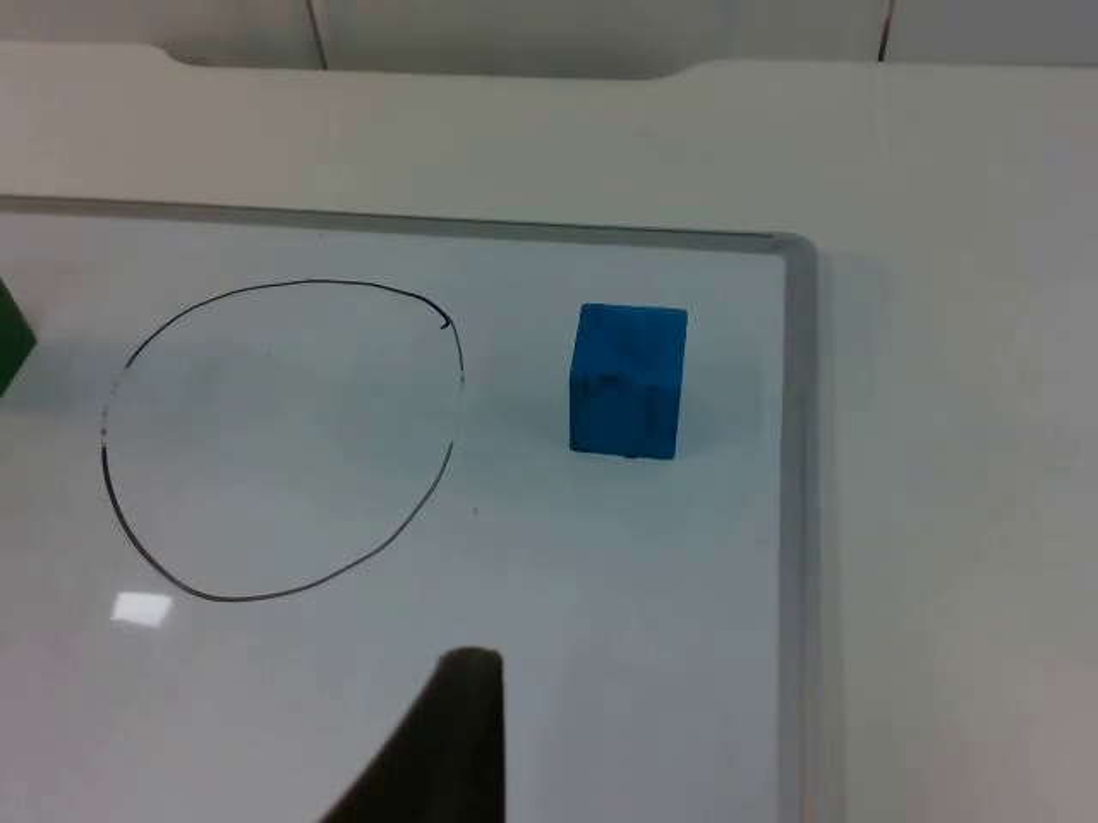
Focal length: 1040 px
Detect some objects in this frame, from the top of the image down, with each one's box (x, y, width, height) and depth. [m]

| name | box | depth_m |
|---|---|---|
| whiteboard | [0, 213, 815, 610] | 0.484 |
| blue cube | [570, 303, 118, 157] | 0.447 |

